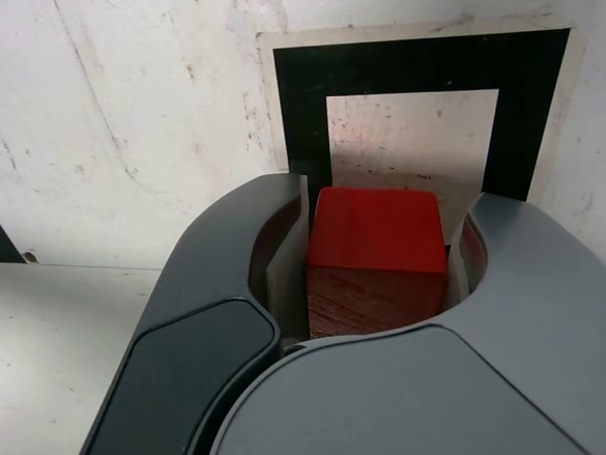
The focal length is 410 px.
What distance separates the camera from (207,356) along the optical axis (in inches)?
2.63

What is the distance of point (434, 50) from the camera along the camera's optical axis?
0.133 m

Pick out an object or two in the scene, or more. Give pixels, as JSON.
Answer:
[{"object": "red cube", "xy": [375, 234]}]

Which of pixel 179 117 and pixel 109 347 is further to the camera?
pixel 109 347

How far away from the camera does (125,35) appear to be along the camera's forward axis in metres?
0.145

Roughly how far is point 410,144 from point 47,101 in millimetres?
151

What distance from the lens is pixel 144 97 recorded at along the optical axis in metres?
0.159

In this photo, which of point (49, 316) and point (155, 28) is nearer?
point (155, 28)

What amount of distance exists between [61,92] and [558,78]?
18.5 centimetres

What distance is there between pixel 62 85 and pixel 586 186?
0.208 meters

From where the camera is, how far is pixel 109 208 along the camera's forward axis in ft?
0.649

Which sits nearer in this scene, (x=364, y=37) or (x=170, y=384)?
(x=170, y=384)

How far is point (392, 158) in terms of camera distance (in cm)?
15.8

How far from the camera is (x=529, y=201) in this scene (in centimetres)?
15.9

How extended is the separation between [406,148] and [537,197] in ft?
0.180

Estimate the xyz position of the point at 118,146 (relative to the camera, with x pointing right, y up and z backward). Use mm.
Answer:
(-81, 35, -175)

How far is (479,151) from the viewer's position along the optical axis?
15.1cm

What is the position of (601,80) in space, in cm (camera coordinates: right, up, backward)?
(9.5, 4.7, -13.0)
